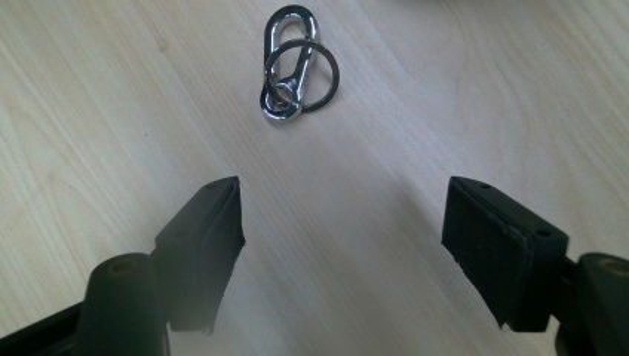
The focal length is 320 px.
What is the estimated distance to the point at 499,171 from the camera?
0.13 meters

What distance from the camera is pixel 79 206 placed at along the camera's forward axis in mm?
150

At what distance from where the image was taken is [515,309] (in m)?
0.07

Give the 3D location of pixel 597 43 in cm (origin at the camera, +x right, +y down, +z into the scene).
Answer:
(11.2, -5.3, 12.6)

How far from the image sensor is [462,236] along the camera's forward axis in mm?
91

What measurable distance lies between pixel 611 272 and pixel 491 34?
105mm

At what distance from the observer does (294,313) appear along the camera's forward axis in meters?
0.14

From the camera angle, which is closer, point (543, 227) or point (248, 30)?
point (543, 227)

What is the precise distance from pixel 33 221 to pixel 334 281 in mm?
145

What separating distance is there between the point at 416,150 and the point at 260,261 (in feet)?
0.27

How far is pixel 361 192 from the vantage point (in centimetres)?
13.6

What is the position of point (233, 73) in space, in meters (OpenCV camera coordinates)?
(-0.036, -0.046, 0.143)

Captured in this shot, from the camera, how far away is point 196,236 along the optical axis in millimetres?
69

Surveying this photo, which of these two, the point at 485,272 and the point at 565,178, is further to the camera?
the point at 565,178

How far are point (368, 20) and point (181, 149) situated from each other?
99mm

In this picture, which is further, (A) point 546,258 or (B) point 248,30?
(B) point 248,30

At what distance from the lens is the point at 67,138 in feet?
0.50
